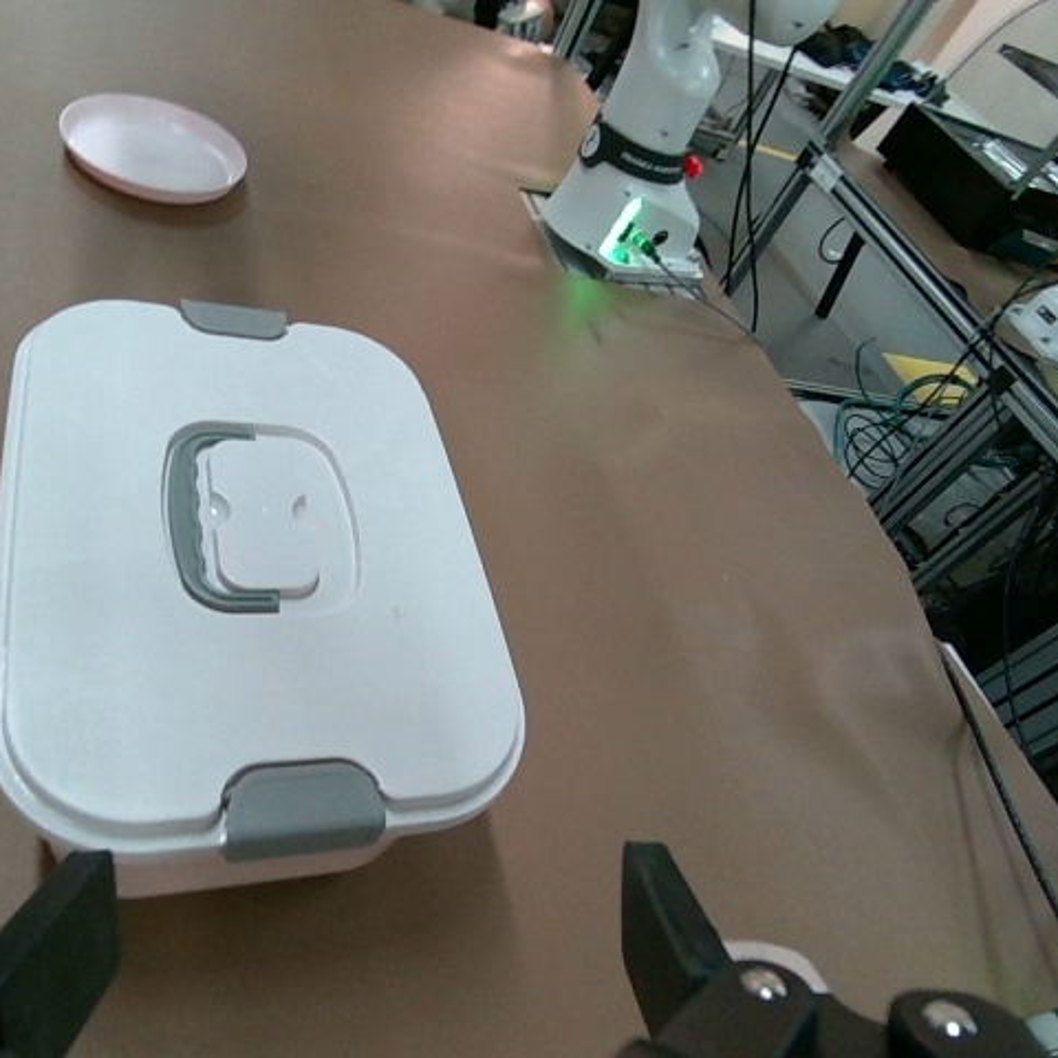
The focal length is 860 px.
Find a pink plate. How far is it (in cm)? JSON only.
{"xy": [150, 146], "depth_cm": 90.1}
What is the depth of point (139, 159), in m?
0.875
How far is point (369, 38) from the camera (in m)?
1.343
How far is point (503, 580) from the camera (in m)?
0.682
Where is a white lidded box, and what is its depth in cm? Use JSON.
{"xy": [243, 594], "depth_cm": 41.8}
